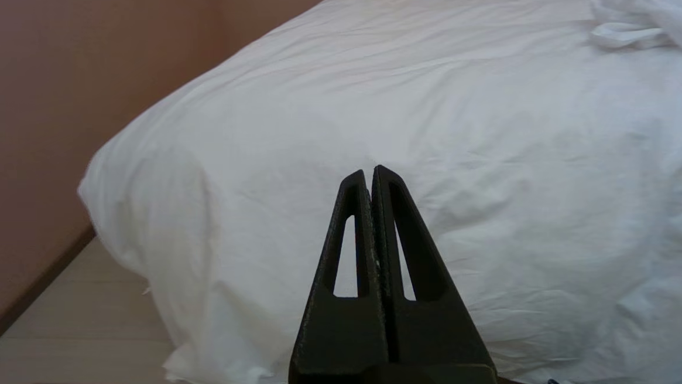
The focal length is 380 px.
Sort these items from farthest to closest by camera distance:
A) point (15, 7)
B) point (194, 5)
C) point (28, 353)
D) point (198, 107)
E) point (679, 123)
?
point (194, 5) → point (15, 7) → point (28, 353) → point (198, 107) → point (679, 123)

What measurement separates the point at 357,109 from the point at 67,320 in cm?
102.9

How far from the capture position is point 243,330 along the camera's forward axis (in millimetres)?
502

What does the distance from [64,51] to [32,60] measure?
0.142 m

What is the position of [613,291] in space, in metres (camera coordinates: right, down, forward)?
(0.340, 0.123, 0.474)

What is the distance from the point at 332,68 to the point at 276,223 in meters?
0.297

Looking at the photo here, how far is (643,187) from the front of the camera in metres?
0.450

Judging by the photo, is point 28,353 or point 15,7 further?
point 15,7

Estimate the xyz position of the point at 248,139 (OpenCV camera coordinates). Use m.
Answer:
(-0.125, -0.071, 0.519)

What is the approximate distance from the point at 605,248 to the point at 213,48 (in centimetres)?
252.9

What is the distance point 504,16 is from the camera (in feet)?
3.069

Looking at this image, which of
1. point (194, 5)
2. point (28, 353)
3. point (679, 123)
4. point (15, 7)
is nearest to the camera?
point (679, 123)

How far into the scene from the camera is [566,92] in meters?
0.497

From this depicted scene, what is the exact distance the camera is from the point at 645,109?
0.466 metres

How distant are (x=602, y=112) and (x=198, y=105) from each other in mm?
553

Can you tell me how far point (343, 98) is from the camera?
0.542 m

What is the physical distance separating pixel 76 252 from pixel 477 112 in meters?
1.350

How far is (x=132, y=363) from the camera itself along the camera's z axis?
897mm

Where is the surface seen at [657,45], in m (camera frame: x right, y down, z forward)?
(0.469, -0.217, 0.570)

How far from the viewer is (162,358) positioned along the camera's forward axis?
898mm

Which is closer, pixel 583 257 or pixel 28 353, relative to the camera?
pixel 583 257

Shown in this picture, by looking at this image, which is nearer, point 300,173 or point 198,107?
point 300,173

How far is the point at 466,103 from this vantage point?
1.673ft
